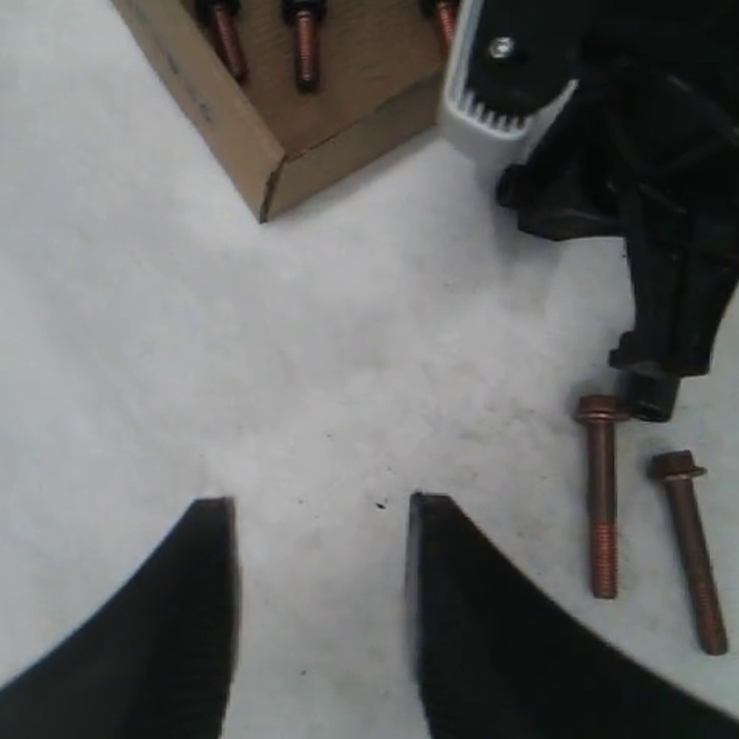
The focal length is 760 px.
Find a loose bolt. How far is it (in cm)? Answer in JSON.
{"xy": [599, 493], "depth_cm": 28.7}
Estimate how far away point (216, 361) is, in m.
0.282
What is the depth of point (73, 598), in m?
0.254
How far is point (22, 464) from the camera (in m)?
0.262
